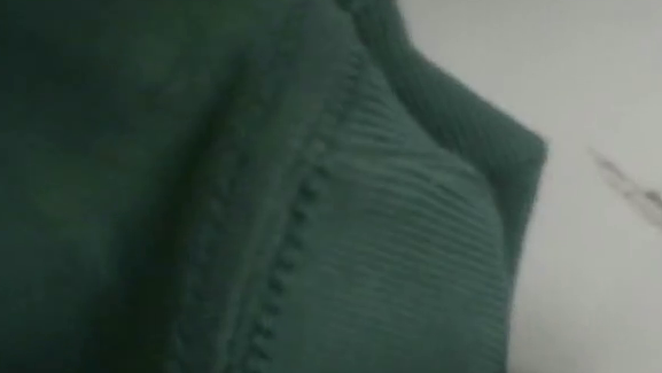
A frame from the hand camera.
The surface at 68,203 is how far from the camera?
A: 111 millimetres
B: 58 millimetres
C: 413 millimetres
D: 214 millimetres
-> A: 111 millimetres
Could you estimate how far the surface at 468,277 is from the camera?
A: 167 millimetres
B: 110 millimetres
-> B: 110 millimetres
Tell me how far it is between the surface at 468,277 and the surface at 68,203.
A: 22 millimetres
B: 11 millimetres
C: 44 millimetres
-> C: 44 millimetres
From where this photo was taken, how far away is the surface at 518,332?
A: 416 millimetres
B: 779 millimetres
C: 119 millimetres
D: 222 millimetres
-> C: 119 millimetres
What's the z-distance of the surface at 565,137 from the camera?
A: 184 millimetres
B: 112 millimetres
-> B: 112 millimetres
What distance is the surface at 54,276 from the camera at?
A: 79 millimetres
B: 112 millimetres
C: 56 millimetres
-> B: 112 millimetres
